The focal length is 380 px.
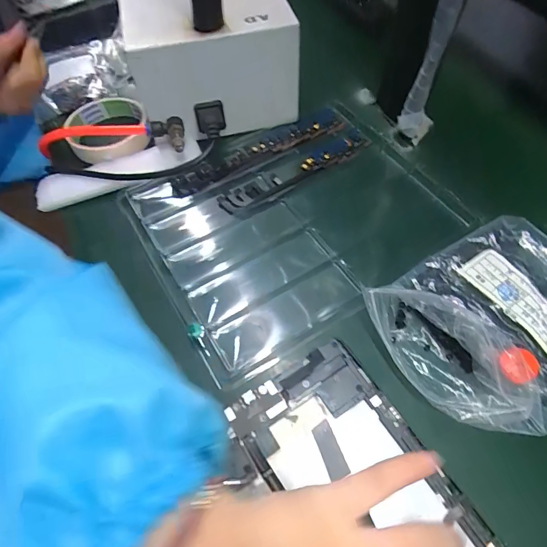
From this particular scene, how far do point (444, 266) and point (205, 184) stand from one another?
0.23 m

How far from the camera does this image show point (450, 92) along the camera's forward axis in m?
0.84

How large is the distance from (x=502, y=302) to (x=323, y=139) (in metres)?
0.23

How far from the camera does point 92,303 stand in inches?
6.97

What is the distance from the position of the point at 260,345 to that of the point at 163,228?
14.6cm

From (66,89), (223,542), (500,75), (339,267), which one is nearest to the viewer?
(223,542)

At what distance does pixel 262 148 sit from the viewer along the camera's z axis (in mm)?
399

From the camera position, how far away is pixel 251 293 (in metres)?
0.32

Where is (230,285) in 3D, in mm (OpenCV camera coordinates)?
(-36, 10, 319)

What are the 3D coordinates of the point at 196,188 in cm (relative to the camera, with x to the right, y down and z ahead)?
(-7.7, -8.4, 37.8)

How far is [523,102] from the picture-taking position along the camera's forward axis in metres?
0.85

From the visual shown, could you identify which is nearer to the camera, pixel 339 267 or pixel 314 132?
pixel 339 267

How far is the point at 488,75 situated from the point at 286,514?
96.1 centimetres

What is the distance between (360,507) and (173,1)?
0.47 metres

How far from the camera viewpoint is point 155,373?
6.05 inches

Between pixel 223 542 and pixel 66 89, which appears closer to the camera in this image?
pixel 223 542

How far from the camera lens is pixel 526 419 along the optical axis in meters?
0.24

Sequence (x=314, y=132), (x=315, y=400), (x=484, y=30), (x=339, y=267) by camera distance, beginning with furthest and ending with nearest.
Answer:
(x=484, y=30) → (x=314, y=132) → (x=339, y=267) → (x=315, y=400)

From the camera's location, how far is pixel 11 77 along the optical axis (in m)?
0.39

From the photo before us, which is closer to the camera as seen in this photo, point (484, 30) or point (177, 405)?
point (177, 405)

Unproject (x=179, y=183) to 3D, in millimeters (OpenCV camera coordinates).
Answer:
(-93, -89, 380)

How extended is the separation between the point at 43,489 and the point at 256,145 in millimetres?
353

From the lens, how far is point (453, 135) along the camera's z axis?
94.2 centimetres
